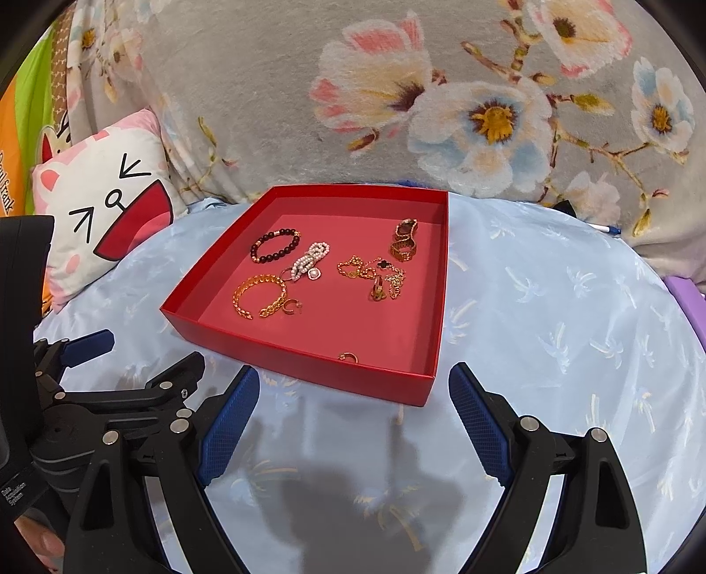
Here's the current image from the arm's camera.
Less than 0.46 metres between the lens and pixel <437, 98>? Answer yes or no.
yes

Tell me how far into the scene pixel <452, 514> sits, measured from the camera. I need it in m.
0.120 metres

Compute the depth of pixel <308, 137> in camera coordinates. I need it in m.
0.380 metres

dist pixel <245, 353> to pixel <487, 269>? I need it in m.
0.252 metres

Determine whether pixel <487, 269> or pixel <245, 353> is closer to the camera.
pixel <245, 353>

Tell me how far into the scene pixel <157, 312> sits, measured from the camera. I need it in m.
0.278 metres

